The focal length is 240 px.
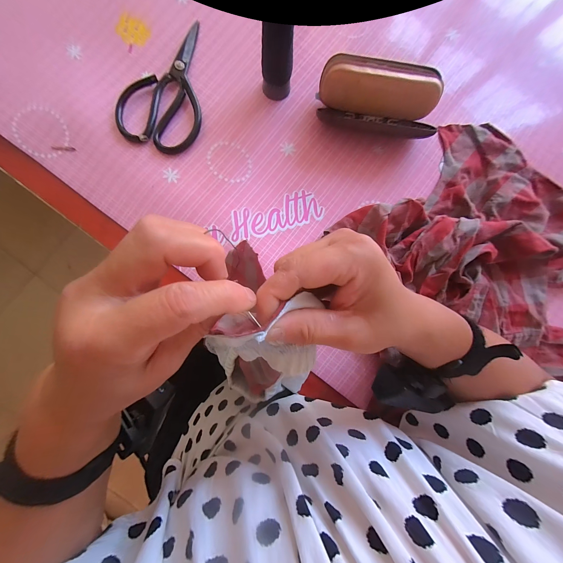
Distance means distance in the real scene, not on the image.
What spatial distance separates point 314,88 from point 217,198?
0.693 feet

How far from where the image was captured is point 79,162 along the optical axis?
1.068 feet

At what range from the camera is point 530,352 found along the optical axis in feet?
1.09

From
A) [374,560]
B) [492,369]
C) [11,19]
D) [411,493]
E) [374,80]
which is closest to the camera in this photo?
[374,560]

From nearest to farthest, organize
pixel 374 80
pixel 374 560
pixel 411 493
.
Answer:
pixel 374 560, pixel 411 493, pixel 374 80

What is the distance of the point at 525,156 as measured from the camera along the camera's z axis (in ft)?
1.18

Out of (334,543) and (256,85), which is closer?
(334,543)

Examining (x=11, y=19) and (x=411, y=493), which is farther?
(x=11, y=19)

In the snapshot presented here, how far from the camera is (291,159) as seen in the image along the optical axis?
0.34 metres

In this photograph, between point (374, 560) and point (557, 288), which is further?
point (557, 288)

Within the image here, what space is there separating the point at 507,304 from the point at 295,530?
1.122ft

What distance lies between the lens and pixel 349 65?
0.968ft

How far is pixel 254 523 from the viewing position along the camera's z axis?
178 millimetres

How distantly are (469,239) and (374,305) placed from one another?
222 mm

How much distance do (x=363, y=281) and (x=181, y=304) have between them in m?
0.10

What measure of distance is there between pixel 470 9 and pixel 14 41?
65.8 cm

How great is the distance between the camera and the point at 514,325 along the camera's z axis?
1.038 ft

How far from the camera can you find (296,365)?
0.526 feet

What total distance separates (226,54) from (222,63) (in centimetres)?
1.5

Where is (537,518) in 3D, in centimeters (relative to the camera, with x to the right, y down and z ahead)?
(16.1, 14.9, 15.3)

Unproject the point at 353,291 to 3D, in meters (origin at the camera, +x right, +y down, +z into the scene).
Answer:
(0.042, 0.006, 0.141)

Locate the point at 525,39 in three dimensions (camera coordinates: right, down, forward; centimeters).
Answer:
(37.0, -36.6, 36.7)

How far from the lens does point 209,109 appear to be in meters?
0.34
